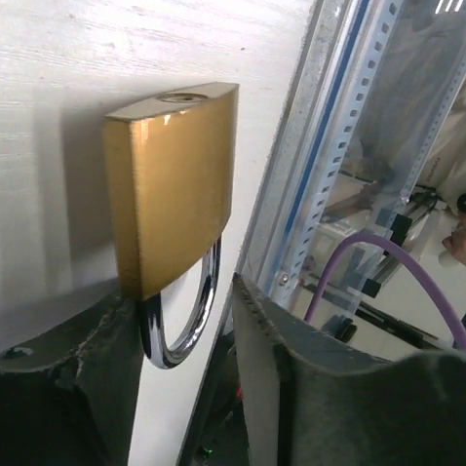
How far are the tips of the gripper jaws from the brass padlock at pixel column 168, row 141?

~0.069 meters.

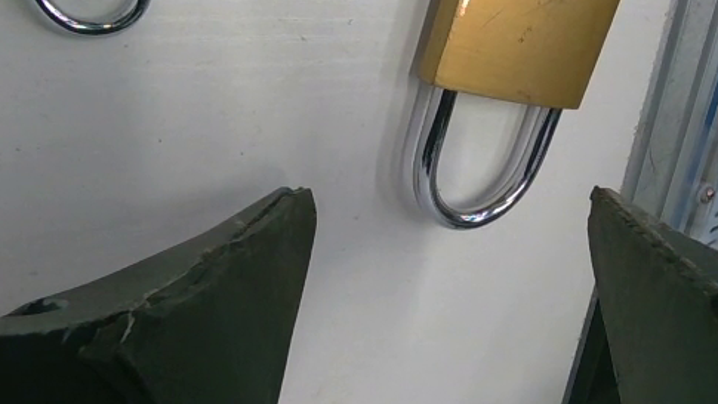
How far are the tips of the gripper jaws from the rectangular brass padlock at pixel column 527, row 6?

~0.063 meters.

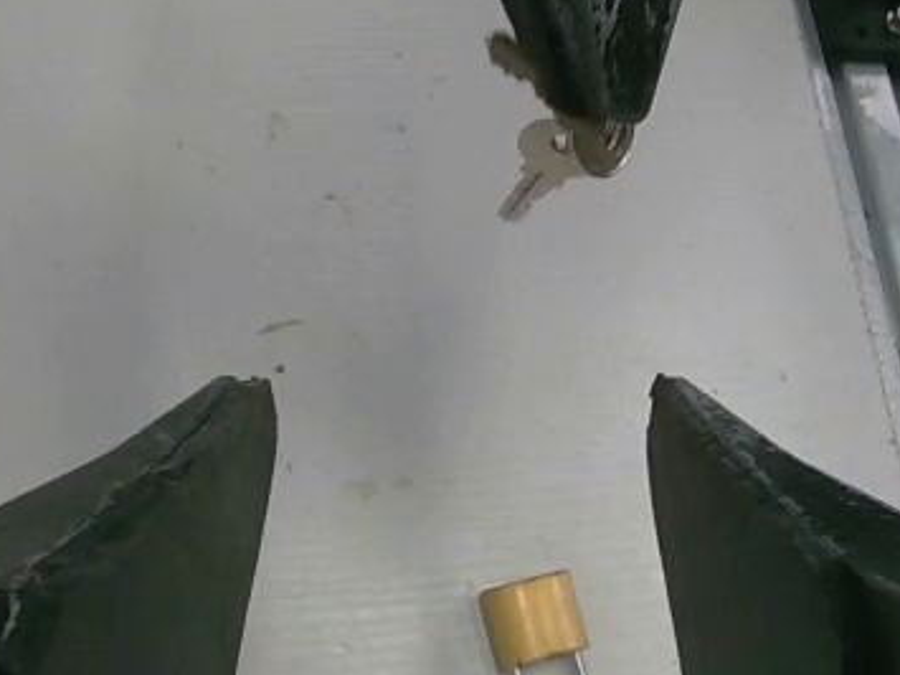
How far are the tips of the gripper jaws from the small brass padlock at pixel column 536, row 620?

~0.197 meters.

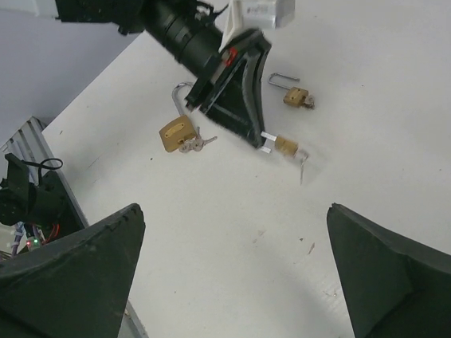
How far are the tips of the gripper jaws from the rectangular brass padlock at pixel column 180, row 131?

~0.383 meters.

